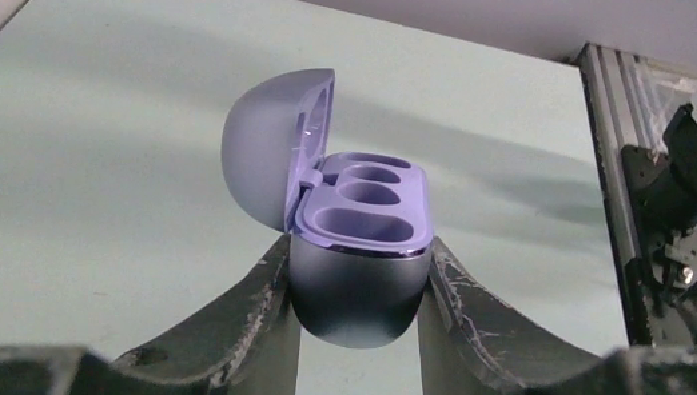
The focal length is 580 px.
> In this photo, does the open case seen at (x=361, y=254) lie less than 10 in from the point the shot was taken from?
Yes.
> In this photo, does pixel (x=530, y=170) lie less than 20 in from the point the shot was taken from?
No.
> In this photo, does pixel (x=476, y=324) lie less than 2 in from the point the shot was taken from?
No.
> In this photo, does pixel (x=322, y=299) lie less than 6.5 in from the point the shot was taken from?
Yes.
